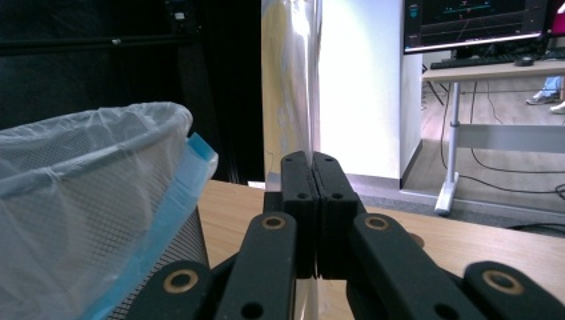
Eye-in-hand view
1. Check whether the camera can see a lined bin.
Yes
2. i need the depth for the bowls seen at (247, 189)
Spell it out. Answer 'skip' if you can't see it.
skip
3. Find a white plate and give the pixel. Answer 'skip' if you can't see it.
skip
